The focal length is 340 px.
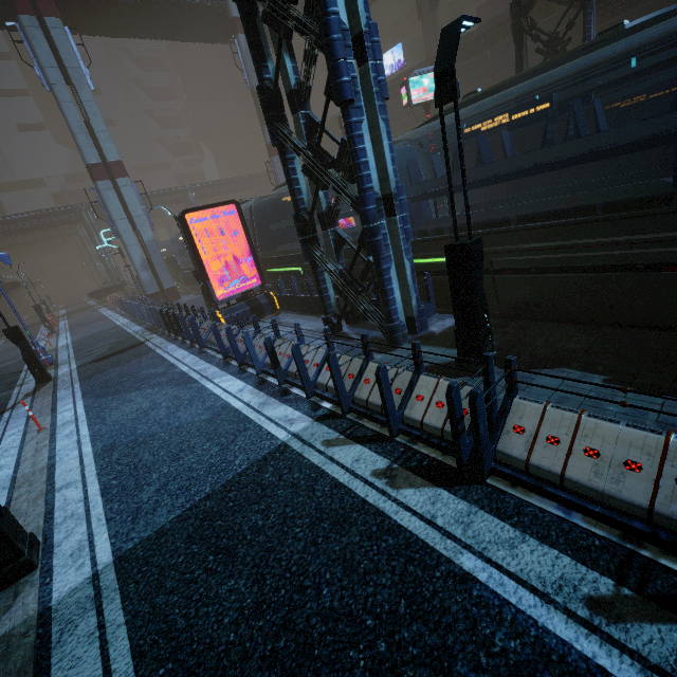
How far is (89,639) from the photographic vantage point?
3.67 meters

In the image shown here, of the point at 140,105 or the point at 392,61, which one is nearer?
the point at 392,61

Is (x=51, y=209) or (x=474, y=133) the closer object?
(x=474, y=133)

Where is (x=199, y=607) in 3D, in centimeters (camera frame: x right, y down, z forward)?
(-152, 293, 369)

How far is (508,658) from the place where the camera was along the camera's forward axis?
106 inches

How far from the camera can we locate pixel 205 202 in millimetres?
66312

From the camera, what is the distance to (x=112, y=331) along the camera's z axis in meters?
21.3

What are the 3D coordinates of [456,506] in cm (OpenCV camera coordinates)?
(141, 200, 404)

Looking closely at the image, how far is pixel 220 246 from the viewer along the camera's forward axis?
78.1ft

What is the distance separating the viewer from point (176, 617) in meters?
3.66

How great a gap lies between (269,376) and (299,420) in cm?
255

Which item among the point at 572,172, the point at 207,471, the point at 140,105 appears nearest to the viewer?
the point at 207,471

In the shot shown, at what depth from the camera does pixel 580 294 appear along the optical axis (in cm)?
730

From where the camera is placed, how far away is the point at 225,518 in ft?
15.6

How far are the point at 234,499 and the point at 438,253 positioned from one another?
25.4ft

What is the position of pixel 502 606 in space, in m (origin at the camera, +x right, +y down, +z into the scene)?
(1.46, 2.38, 3.01)

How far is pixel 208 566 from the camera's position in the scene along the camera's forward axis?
4129 millimetres

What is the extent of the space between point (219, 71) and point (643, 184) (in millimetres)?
98469

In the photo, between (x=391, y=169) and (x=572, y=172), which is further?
(x=572, y=172)

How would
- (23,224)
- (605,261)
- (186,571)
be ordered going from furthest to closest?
(23,224) > (605,261) > (186,571)

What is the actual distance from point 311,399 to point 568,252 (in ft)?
20.3

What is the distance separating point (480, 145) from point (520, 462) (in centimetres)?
732

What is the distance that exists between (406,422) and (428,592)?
244cm
